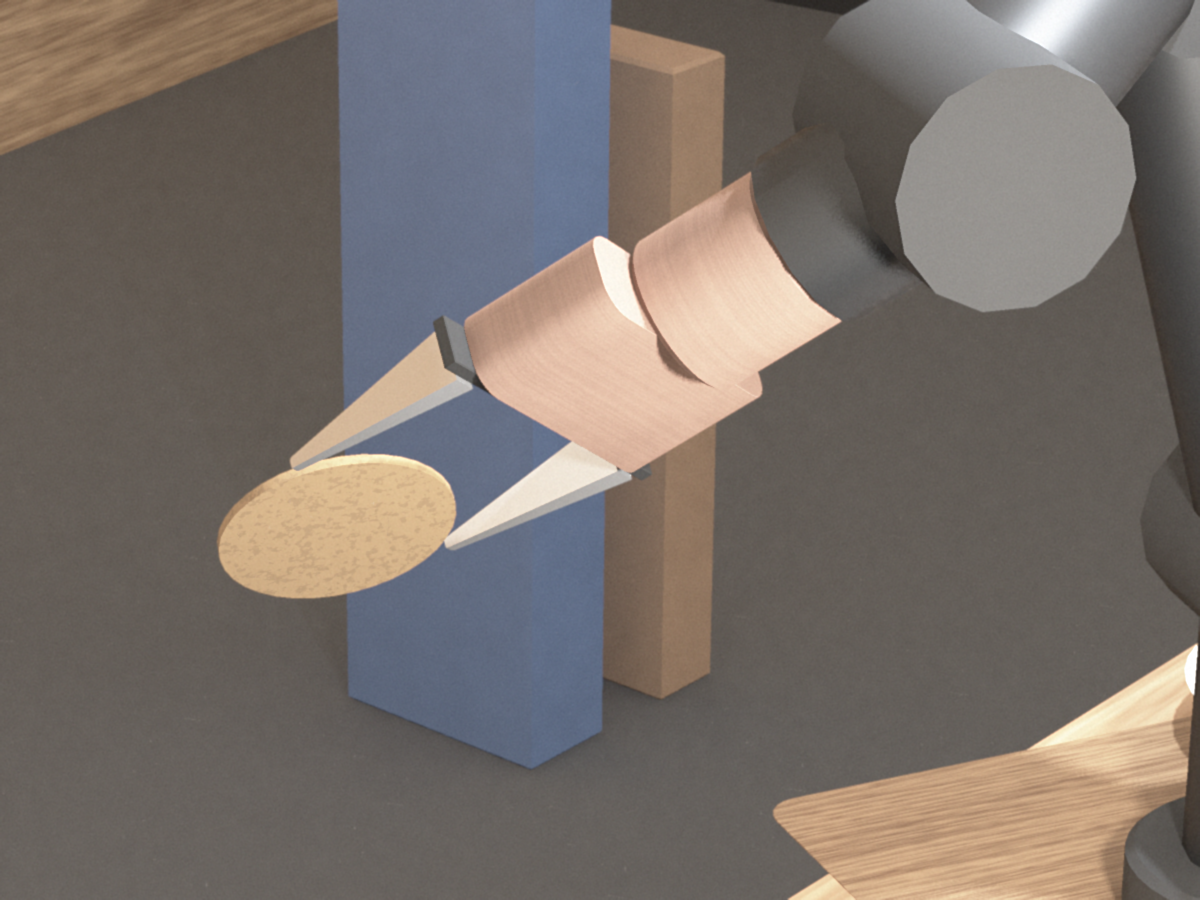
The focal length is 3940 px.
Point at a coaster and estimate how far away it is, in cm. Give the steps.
Pixel: (336, 526)
Edge pixels: (218, 550), (454, 502)
Apparent span = √((454 - 218)² + (550 - 502)²) = 241 px
Actual span ≈ 9.6 cm
Depth = focal length × actual span / apparent span = 3940 × 9.6 / 241 = 156.9 cm
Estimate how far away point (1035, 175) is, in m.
1.421
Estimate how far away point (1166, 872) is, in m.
1.768
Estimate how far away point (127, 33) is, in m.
5.156
